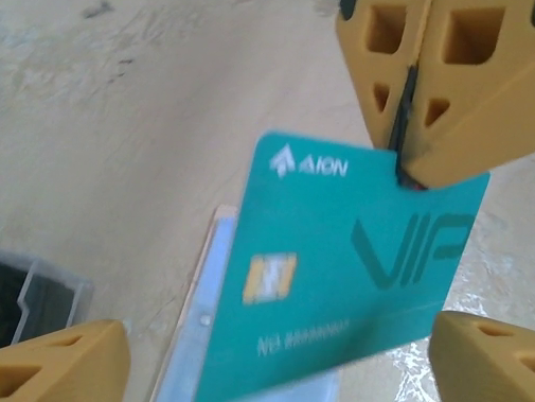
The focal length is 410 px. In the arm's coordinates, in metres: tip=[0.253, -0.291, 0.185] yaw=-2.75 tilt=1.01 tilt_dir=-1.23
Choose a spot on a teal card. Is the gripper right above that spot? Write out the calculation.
Teal card: at (350, 268)
Where the gripper would land: (274, 331)
Gap right in the picture ≈ 0.015 m
Gap up in the picture ≈ 0.011 m
Picture right, in the arm's axes = (cos(yaw), sin(yaw)) = (cos(-2.75), sin(-2.75)) = (-0.924, -0.382)
Picture up, in the arm's axes = (-sin(yaw), cos(yaw)) = (0.382, -0.924)
Move = gap right * picture right + gap up * picture up = 0.015 * (-0.924, -0.382) + 0.011 * (0.382, -0.924) = (-0.010, -0.016) m
Target = tip + move = (0.253, -0.291) + (-0.010, -0.016) = (0.243, -0.307) m
Length of the move = sqrt((-0.010)^2 + (-0.016)^2) = 0.019 m
Lined up (within 0.02 m)? 0.019 < 0.02, so yes
